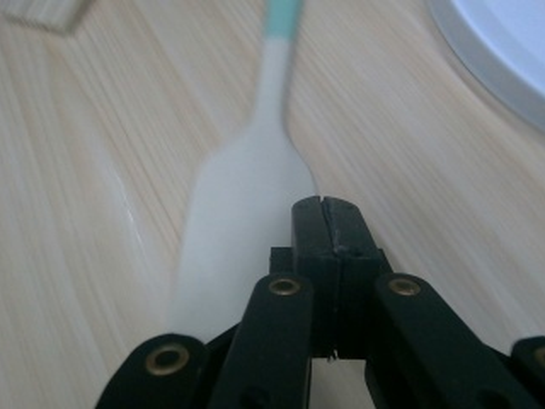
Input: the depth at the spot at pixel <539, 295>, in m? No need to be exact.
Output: 0.10m
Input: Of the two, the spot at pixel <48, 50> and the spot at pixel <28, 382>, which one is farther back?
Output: the spot at pixel <48, 50>
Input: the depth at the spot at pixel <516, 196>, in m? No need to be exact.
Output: 0.11m
